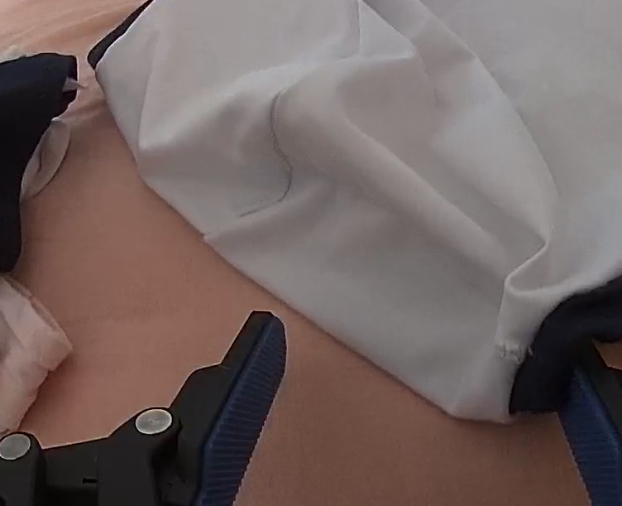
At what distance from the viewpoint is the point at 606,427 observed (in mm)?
71

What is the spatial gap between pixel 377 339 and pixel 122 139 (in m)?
0.139

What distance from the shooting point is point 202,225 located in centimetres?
15.8

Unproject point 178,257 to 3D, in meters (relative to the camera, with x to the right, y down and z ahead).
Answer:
(-0.043, 0.002, 0.160)

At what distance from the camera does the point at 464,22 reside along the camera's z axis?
161mm

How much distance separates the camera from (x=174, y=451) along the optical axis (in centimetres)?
7.8

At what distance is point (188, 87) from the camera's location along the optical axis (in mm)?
164

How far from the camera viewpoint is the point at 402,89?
5.16 inches

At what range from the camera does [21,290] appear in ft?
0.542

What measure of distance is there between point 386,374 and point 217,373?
0.047 metres

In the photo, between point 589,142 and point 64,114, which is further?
point 64,114

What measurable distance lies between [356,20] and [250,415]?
0.123 metres

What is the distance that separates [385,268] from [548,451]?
0.060 meters

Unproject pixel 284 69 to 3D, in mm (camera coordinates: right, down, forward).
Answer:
(-9, -53, 142)

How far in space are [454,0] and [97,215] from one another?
0.156 m

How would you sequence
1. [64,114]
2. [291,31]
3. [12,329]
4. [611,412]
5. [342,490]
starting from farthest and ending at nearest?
[64,114] > [291,31] > [12,329] > [342,490] > [611,412]

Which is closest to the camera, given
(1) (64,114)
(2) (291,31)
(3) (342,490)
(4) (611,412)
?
(4) (611,412)

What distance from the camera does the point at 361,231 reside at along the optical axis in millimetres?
129

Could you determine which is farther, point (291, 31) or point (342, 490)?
point (291, 31)

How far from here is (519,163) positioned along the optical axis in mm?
116

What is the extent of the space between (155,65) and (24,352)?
0.111 metres

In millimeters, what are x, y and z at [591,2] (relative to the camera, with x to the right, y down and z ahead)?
(101, -91, 149)

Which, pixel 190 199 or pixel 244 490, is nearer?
pixel 244 490
